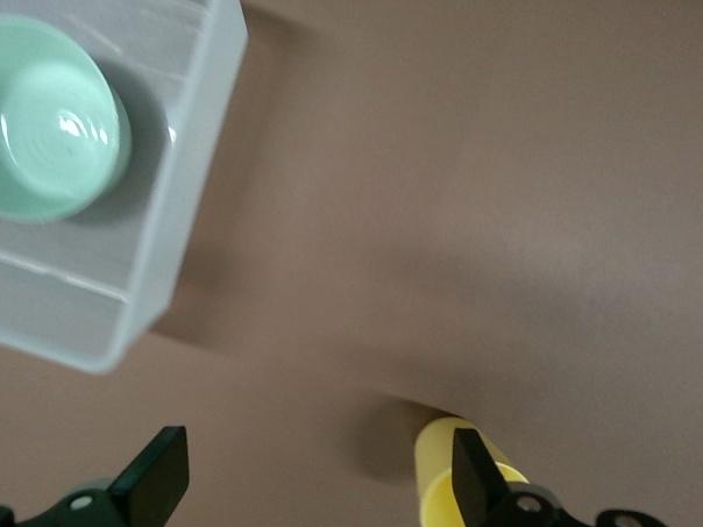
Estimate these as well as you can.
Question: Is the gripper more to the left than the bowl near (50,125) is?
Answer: No.

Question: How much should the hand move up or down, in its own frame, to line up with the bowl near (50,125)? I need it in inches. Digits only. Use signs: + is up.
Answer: 6

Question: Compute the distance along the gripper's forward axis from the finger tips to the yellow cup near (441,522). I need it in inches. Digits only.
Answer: 5

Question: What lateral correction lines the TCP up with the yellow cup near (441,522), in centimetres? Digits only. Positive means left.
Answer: -7

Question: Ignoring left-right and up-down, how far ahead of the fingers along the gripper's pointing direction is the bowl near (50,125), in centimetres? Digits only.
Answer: 17

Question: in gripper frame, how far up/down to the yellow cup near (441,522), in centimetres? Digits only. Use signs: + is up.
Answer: -11

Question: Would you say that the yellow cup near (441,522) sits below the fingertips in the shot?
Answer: Yes.

